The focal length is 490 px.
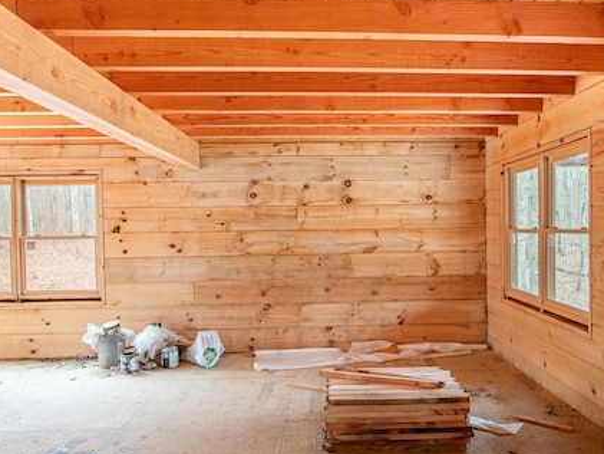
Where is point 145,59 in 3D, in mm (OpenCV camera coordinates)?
(-873, -949, 2939)

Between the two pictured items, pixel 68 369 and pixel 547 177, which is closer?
pixel 547 177

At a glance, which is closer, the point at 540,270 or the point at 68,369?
the point at 540,270

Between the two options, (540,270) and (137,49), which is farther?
(540,270)

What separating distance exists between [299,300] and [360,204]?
1.27m

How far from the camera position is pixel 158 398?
4.20 meters

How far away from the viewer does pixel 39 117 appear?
14.9 feet

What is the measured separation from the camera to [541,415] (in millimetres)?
3357

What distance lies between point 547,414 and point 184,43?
11.4ft

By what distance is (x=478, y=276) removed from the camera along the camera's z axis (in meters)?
5.31

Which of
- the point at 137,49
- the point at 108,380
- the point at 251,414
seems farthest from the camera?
the point at 108,380

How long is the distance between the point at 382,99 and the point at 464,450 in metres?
2.59

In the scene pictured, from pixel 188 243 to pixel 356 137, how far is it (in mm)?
2160

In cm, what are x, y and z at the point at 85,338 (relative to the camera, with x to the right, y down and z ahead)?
(-225, 118, 545)

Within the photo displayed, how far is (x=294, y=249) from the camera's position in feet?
17.9

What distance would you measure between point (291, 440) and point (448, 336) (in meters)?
2.72

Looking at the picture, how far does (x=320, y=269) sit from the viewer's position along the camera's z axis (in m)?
5.43

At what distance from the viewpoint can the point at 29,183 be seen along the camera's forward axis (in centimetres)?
573

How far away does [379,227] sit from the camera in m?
5.37

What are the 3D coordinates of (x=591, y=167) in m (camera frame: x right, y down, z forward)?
(2.00, -0.41, 3.16)

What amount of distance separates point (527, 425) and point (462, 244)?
2438 mm

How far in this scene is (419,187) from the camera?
5.34m

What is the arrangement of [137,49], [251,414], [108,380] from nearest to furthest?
[137,49] → [251,414] → [108,380]
